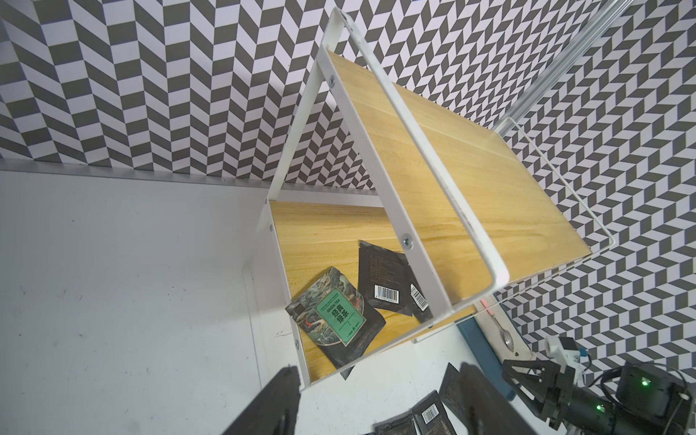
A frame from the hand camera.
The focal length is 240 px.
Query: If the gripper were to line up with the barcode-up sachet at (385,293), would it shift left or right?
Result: Right, no doubt.
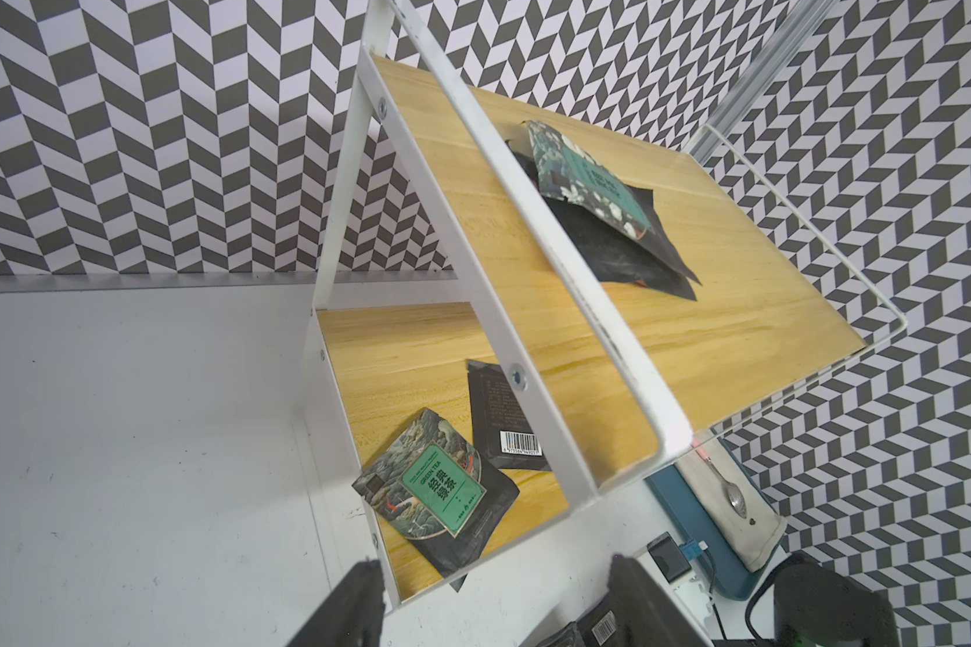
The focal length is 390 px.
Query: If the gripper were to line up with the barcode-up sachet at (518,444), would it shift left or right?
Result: Right, no doubt.
